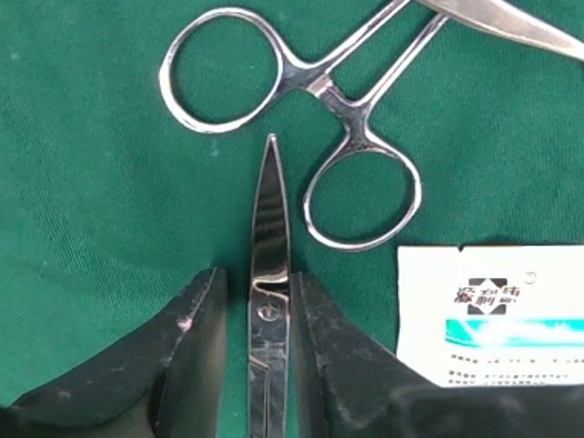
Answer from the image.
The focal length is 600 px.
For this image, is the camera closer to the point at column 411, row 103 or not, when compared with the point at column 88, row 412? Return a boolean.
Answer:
false
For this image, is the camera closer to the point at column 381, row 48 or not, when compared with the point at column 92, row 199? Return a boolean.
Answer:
true
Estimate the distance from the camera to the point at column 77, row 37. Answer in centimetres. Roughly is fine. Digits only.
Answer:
13
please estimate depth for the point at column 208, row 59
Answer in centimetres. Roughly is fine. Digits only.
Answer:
13
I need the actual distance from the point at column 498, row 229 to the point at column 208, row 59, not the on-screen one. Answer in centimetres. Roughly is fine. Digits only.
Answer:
8
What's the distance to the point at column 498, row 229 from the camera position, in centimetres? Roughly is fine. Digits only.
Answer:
14
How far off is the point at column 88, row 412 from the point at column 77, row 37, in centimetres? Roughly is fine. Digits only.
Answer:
9
